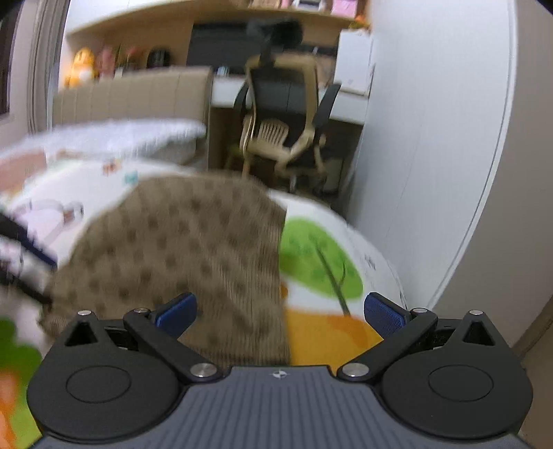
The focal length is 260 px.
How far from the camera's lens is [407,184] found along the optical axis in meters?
0.79

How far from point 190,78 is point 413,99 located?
121.5 cm

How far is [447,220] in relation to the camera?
53.5cm

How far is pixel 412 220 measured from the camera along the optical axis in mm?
733

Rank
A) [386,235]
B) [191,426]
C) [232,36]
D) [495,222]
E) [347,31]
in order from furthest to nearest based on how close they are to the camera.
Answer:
[232,36]
[347,31]
[386,235]
[495,222]
[191,426]

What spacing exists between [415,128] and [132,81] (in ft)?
5.38

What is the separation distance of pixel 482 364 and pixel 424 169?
0.76 metres

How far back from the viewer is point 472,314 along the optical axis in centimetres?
7.3

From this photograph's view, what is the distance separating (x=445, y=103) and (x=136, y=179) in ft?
2.58

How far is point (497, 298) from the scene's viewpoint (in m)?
0.50

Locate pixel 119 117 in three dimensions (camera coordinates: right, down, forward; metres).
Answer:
(-1.083, -0.789, 1.352)

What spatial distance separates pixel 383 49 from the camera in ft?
3.39

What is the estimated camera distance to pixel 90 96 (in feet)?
4.18

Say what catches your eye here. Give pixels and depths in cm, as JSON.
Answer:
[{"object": "beige office chair", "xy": [283, 128], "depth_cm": 120.6}, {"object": "white wardrobe", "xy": [432, 138], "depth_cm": 61.3}, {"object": "mat", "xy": [321, 263], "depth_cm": 32.7}, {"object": "white cover", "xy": [114, 138], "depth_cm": 90.2}]

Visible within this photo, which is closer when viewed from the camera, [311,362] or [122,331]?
[122,331]

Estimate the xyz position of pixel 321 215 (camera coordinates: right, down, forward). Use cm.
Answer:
(7.3, -3.5, 45.2)

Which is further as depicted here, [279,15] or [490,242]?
[279,15]

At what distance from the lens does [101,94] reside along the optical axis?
1275mm
